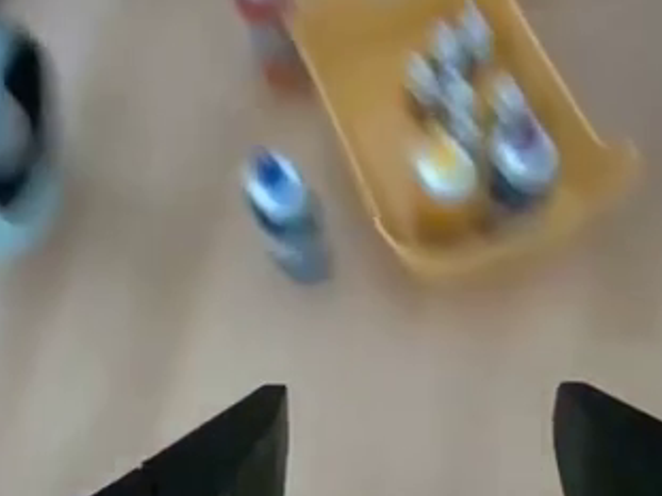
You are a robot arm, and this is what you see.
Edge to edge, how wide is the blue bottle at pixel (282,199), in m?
0.034 metres
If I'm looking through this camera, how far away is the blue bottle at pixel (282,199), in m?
0.355 metres
